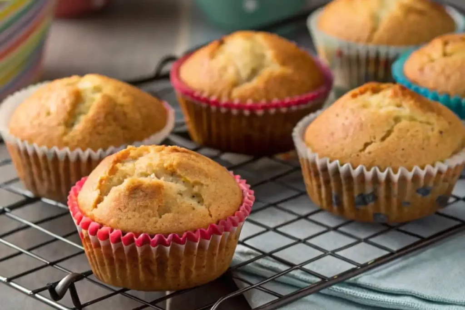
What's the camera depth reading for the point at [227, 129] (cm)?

51.8

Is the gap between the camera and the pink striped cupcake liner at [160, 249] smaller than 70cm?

yes

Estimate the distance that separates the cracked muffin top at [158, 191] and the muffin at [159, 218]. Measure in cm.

1.1

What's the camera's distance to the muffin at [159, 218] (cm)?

38.6

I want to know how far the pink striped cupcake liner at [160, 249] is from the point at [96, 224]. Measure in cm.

2.7

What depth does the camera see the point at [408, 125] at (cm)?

44.2

